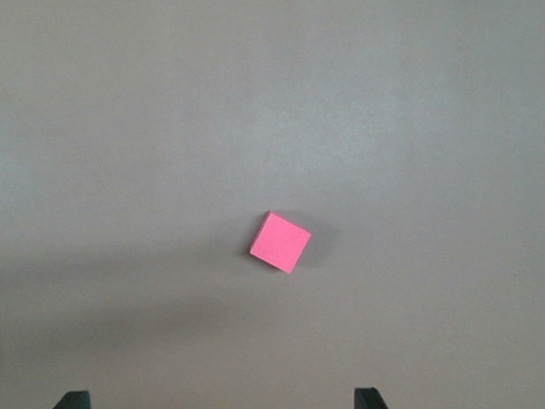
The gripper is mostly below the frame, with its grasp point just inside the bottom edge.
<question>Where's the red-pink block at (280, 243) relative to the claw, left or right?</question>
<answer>right</answer>
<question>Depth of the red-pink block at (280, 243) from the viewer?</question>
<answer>58.3 cm</answer>
